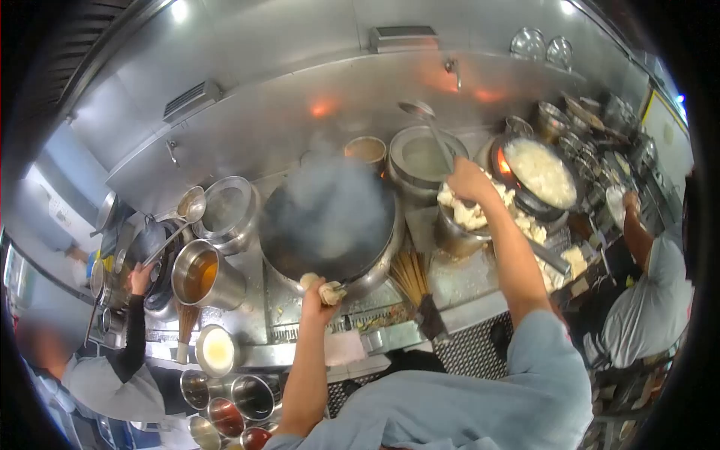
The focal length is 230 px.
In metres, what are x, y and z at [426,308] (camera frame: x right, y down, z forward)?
(0.222, 0.233, 0.611)

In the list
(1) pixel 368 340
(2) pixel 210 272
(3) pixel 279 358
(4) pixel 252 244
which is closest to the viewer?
(1) pixel 368 340

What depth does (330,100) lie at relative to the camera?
908 millimetres

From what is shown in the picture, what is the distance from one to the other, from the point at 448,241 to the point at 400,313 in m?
0.279

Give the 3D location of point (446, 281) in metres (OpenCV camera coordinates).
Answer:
(0.320, 0.179, 0.699)

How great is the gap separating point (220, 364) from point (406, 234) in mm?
794

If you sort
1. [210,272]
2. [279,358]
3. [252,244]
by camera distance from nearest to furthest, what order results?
1. [279,358]
2. [210,272]
3. [252,244]

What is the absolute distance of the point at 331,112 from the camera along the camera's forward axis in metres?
0.911

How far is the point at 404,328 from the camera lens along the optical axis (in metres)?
0.638

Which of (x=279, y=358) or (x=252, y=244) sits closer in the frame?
(x=279, y=358)

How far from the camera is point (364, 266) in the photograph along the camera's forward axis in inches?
24.52

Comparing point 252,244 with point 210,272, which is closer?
point 210,272

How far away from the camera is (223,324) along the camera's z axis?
722mm

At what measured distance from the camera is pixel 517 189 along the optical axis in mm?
700

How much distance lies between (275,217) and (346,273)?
0.911 feet

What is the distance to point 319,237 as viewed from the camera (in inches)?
25.93

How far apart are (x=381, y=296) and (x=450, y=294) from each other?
9.27 inches

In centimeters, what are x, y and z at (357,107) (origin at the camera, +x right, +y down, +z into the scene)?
(3.8, -54.2, 94.4)

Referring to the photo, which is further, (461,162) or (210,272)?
(210,272)

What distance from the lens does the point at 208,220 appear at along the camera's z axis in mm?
858

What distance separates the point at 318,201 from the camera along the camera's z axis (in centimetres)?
68.1

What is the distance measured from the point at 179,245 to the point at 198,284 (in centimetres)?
26.9

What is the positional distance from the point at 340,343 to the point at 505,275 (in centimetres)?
50.6
